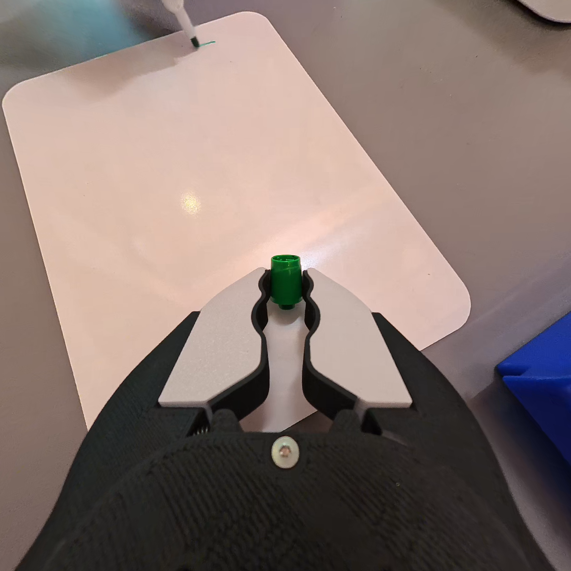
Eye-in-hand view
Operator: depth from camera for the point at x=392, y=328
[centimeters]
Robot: 8.7cm
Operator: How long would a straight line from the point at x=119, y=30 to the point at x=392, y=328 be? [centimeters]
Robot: 33.1cm
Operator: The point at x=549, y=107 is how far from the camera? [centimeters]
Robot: 19.3cm
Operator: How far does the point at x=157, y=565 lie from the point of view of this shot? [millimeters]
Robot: 37mm
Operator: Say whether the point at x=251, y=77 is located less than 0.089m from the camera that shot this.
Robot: no
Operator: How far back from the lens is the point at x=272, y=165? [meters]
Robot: 0.176m
